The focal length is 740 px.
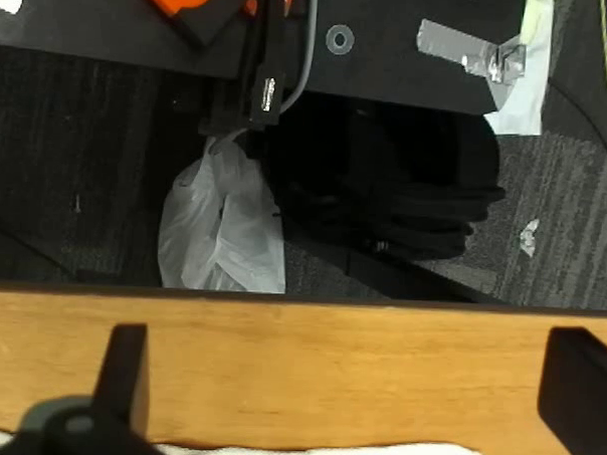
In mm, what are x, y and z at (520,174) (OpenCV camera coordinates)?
(393, -97, 1428)

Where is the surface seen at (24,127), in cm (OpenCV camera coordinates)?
(-44.7, -16.2, 114.3)

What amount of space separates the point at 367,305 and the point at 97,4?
0.234 metres

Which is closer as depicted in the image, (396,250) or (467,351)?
(467,351)

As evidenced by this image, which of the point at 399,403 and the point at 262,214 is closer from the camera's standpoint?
the point at 399,403

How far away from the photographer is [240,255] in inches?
43.21

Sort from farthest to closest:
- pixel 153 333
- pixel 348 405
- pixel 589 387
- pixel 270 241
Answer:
pixel 270 241
pixel 348 405
pixel 153 333
pixel 589 387

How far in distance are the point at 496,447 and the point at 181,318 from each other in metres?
0.228

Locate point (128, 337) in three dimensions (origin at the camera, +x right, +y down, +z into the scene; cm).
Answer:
(-3.5, 2.2, 14.3)

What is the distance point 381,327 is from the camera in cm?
44.2

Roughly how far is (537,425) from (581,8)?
3.641 ft

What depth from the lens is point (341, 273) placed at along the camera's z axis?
1.255 metres

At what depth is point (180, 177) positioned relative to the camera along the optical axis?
113.5cm

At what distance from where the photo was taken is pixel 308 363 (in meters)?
0.430

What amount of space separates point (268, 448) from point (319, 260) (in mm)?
812

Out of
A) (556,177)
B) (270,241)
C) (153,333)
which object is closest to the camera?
(153,333)

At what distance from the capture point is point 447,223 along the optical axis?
988 mm

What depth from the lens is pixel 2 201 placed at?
1148mm

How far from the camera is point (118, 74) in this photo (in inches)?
46.57

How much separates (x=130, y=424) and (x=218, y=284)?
0.977 metres

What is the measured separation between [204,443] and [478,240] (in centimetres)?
107.9

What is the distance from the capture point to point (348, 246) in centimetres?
101.7

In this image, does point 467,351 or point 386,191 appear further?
point 386,191
